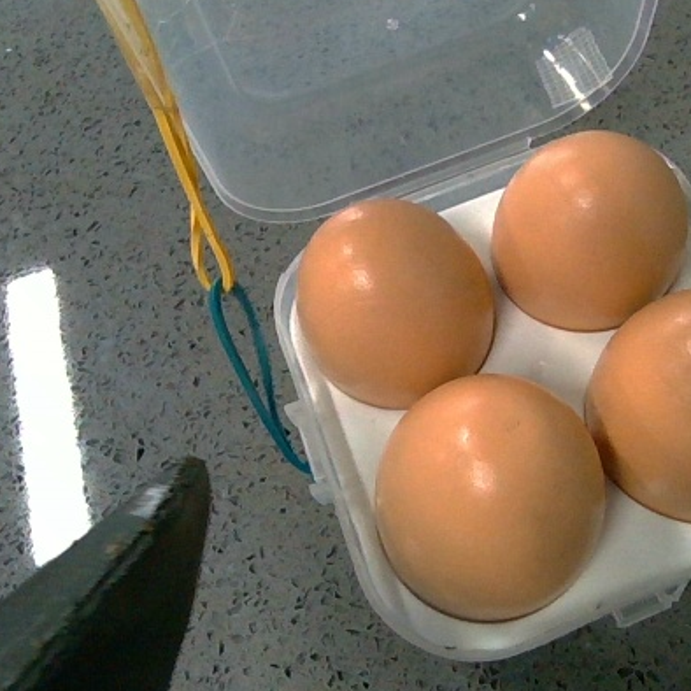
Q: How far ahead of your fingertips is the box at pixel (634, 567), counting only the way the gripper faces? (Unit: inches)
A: 0.4 in.
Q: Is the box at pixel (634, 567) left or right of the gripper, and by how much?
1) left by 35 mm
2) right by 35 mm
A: 2)
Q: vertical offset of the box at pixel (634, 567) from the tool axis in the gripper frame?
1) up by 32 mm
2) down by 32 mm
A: 2)
